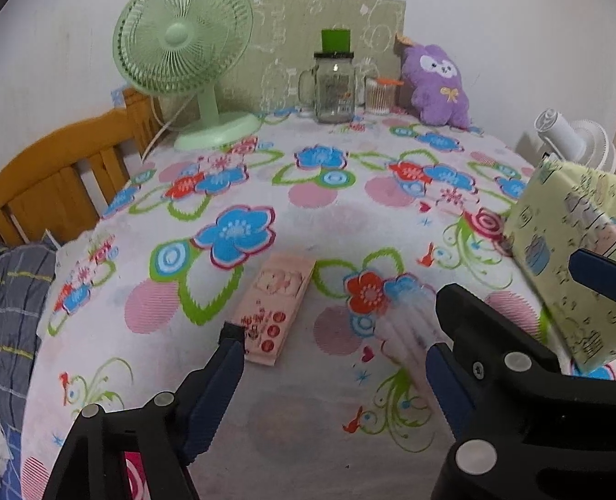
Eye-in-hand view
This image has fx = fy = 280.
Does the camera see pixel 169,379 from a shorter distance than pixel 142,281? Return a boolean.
True
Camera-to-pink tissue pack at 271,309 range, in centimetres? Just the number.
18.6
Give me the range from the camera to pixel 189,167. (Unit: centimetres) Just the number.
39.7
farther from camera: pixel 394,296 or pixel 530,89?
pixel 530,89
